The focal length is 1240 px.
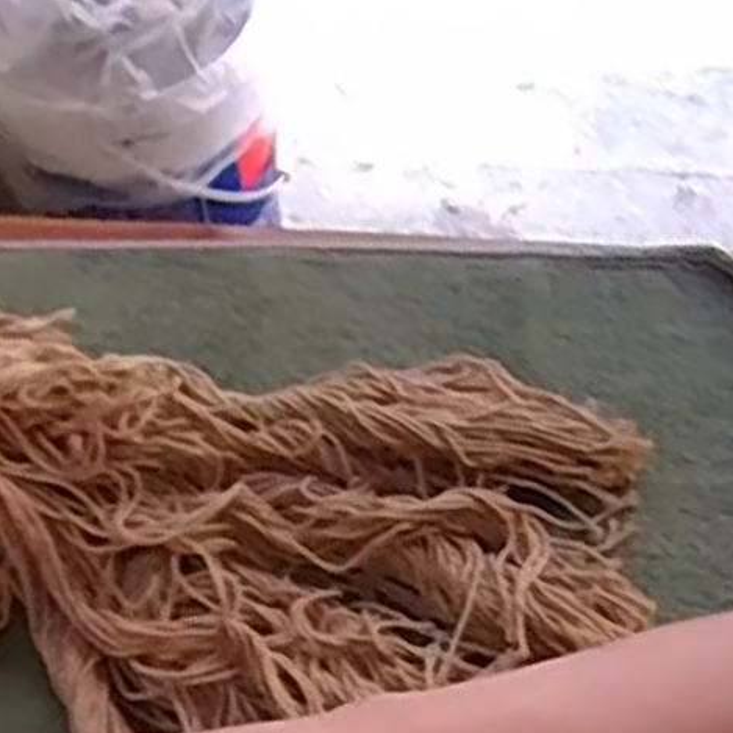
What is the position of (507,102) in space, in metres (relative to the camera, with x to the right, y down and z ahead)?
(0.183, -0.339, 1.637)

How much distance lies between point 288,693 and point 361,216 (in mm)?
1244

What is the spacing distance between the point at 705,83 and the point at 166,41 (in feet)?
2.68

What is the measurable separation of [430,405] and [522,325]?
8.2 cm

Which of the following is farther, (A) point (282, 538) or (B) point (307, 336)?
(B) point (307, 336)

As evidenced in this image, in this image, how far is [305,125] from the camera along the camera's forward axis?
1747 mm

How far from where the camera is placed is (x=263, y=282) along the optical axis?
0.56 m

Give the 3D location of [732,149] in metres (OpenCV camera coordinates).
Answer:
(0.465, -0.275, 1.591)

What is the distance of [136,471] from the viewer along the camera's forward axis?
461 millimetres

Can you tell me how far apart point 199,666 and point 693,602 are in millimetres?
177

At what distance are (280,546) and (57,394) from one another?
9.8cm

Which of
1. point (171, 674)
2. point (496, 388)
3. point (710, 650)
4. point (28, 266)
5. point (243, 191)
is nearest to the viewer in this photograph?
point (710, 650)

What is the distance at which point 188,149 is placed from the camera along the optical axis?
126.0cm

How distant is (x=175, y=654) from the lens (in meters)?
0.42

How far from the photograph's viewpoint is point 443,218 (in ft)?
5.21

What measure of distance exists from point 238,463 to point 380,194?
120.6cm

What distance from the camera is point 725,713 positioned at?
11.49 inches

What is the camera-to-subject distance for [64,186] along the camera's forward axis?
52.17 inches

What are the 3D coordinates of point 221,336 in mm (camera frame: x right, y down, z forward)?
(-63, -13, 550)

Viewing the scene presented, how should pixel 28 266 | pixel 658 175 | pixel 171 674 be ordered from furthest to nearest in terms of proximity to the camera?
1. pixel 658 175
2. pixel 28 266
3. pixel 171 674

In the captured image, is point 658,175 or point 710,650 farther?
point 658,175

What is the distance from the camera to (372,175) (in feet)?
5.47

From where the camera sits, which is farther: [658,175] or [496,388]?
[658,175]
